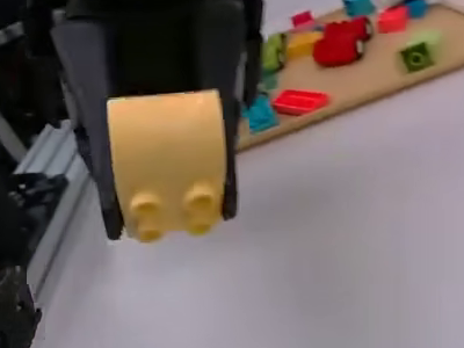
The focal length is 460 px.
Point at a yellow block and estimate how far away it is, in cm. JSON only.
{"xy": [166, 143], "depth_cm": 12.2}
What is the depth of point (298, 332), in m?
0.301
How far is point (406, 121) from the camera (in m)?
0.436
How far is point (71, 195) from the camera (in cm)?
51.7
